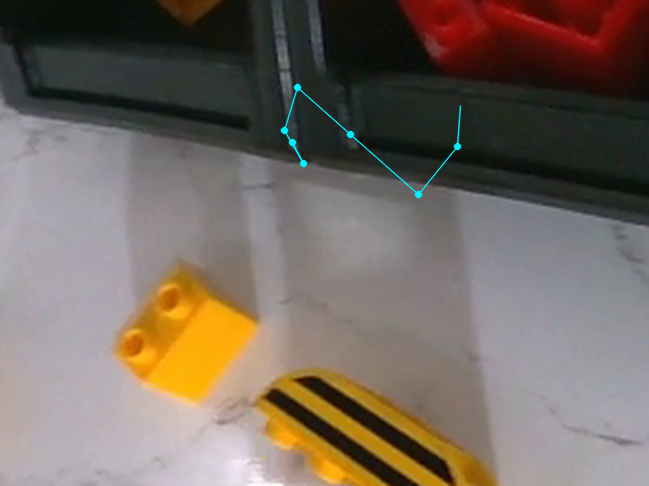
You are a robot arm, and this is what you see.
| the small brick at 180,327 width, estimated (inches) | 1.2 |
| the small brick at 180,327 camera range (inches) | 10.3 |
